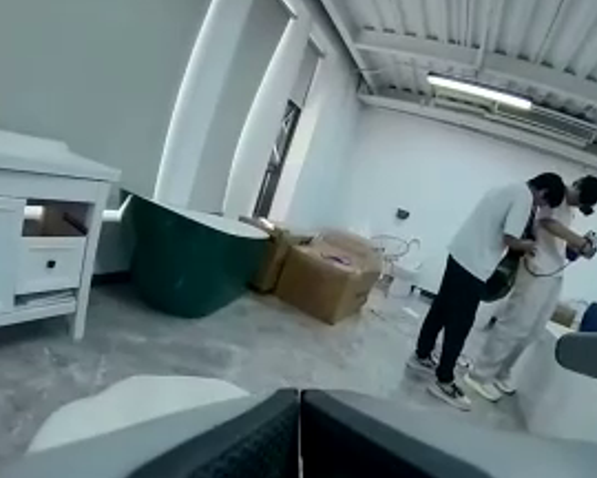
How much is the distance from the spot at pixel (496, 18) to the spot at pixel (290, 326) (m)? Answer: 2.84
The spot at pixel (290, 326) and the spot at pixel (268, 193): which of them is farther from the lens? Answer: spot at pixel (268, 193)
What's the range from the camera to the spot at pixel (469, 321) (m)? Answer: 1.86
